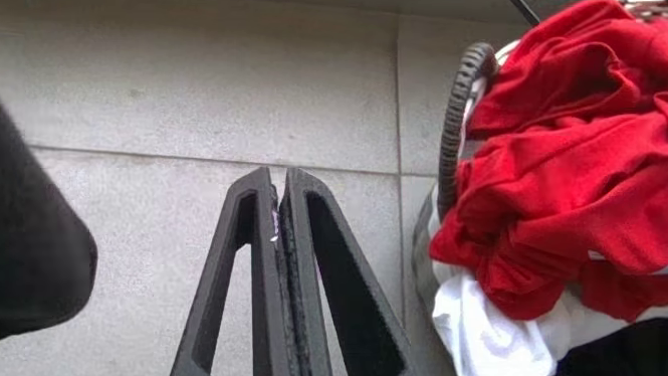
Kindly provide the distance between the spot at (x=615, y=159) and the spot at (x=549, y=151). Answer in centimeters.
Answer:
Approx. 3.6 centimeters
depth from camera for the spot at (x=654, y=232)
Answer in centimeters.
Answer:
Approx. 42.5 centimeters
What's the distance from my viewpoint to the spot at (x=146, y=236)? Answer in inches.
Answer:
Approx. 30.6 inches
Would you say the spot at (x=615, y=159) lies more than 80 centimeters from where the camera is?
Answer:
No
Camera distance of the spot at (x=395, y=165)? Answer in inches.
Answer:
Approx. 34.4 inches
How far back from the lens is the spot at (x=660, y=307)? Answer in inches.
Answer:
Approx. 20.3 inches
